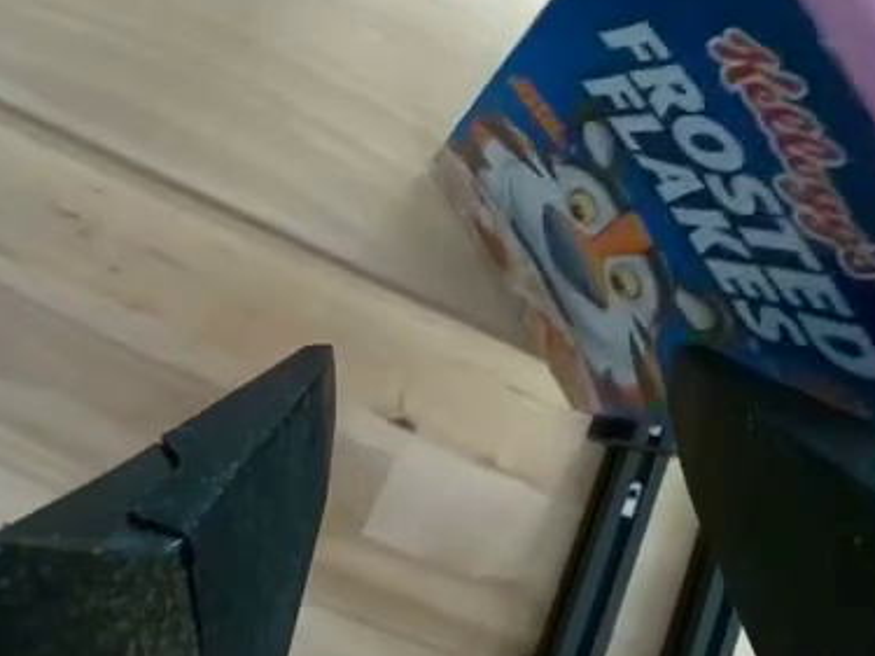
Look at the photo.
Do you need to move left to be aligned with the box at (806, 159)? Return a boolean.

false

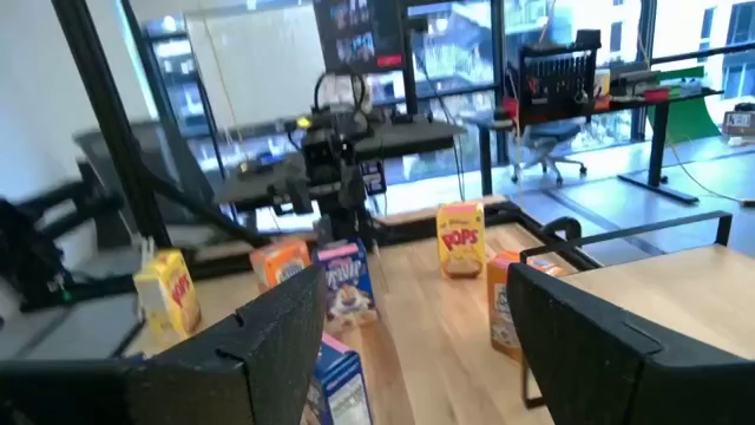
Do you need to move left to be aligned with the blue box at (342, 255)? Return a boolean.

true

